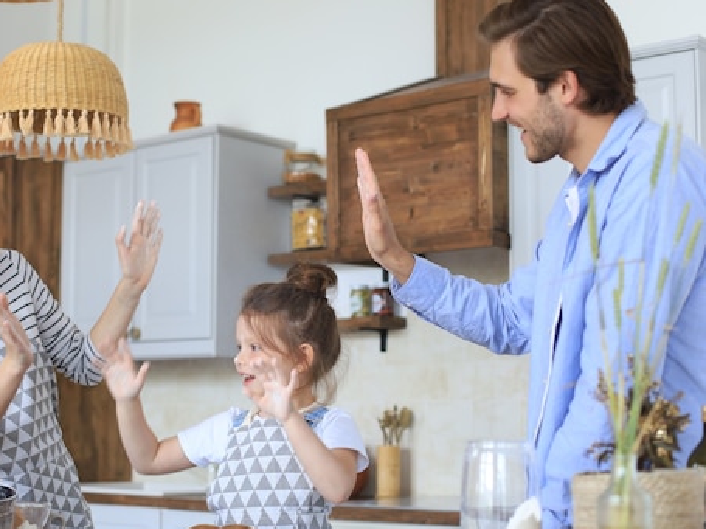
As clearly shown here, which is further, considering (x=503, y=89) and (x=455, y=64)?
(x=455, y=64)

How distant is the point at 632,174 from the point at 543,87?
259mm

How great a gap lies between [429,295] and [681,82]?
70.7 inches

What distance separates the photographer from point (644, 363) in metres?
1.44

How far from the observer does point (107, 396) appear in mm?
5456

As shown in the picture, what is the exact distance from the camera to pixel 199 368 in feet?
17.7

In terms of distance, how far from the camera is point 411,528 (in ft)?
13.2

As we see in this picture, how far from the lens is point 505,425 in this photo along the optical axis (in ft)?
14.7

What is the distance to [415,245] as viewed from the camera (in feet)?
14.3

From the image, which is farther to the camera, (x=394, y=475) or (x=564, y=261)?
(x=394, y=475)

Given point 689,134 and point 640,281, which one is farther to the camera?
point 689,134

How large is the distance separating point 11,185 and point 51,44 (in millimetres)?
2755

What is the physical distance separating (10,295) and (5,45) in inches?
144

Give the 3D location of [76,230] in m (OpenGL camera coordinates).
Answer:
(-1.15, 0.14, -5.40)

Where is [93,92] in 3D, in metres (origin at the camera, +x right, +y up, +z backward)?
(-0.56, 0.37, -2.82)

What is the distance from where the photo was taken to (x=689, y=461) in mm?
1615

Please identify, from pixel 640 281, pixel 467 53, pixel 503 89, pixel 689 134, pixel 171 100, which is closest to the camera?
pixel 640 281

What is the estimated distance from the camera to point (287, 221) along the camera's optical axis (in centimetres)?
517

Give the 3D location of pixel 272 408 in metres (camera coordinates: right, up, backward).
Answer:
(-0.12, -0.21, -1.87)

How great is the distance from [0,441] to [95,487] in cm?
270

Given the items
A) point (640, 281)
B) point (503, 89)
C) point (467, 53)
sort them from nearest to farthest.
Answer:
point (640, 281) < point (503, 89) < point (467, 53)

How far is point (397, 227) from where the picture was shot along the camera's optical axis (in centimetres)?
440

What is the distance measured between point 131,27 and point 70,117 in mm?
3194
